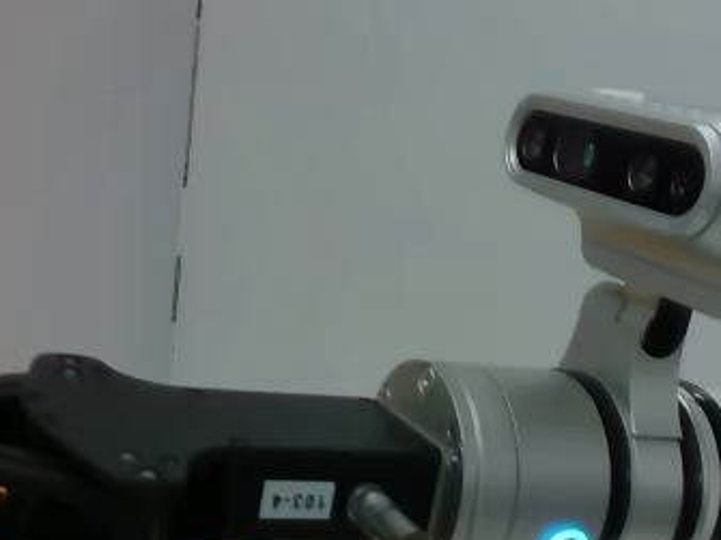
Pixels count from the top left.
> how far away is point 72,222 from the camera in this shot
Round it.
74 centimeters
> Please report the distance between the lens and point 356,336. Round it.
84 centimeters
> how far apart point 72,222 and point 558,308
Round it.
29 centimeters
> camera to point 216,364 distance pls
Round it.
87 centimeters
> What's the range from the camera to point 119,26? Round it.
76 centimeters
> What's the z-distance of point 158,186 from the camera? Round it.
83 centimeters
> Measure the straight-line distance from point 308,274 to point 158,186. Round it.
11 centimeters
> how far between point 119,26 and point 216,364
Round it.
23 centimeters
